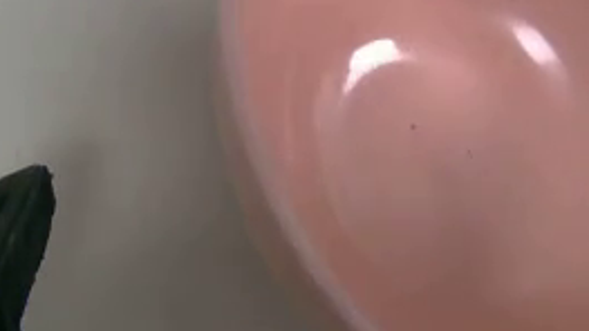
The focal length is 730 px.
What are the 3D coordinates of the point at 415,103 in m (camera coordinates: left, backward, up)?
(-0.035, -0.218, 0.018)

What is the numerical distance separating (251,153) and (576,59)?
0.421 ft

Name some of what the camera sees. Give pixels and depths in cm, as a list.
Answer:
- bowl (578,133): 21.3 cm

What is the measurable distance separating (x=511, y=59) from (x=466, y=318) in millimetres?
83

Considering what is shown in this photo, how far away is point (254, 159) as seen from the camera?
0.13 m

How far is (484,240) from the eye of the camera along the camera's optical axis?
0.662 feet

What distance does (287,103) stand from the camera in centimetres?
19.1

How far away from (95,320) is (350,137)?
0.276 feet

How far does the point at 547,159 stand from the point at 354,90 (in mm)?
59

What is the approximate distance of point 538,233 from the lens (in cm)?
20.1

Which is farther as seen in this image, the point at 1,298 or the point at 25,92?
the point at 25,92

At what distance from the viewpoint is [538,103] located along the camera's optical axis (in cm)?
21.9

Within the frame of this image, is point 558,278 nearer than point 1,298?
No

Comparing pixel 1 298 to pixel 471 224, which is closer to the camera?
pixel 1 298

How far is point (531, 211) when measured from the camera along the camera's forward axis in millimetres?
205

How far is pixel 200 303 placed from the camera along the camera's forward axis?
18.6 cm

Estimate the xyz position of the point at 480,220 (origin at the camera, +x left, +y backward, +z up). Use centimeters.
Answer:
(-5.2, -20.5, -1.6)

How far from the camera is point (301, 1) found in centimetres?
19.0
